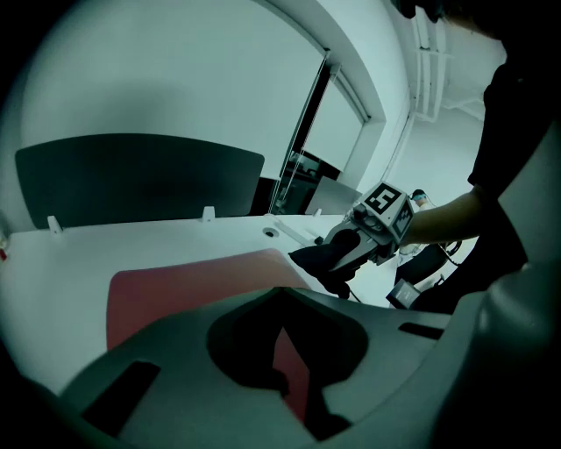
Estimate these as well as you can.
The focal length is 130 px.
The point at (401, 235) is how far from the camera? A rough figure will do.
7 in
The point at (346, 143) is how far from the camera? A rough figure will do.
40 in
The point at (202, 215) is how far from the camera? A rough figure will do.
16 in
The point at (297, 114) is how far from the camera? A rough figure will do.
23 in
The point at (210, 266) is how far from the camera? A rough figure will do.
11 in
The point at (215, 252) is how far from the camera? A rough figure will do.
13 in
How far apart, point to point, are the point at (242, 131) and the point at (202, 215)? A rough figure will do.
15 in
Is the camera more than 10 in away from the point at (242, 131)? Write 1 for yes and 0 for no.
1
